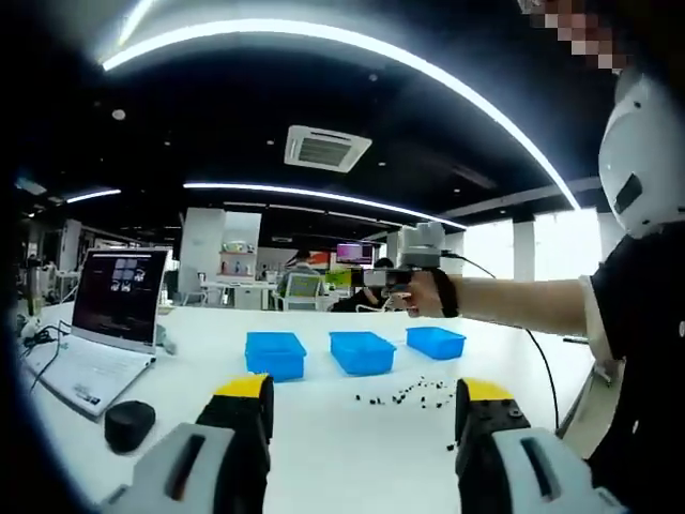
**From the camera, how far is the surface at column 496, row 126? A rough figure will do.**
~65 in.

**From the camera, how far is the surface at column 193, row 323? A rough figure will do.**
~26 in.

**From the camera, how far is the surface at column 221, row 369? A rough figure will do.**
~15 in.

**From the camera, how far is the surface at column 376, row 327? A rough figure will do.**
~37 in.

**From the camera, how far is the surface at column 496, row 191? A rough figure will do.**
~123 in.

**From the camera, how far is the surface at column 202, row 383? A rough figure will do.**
~12 in.

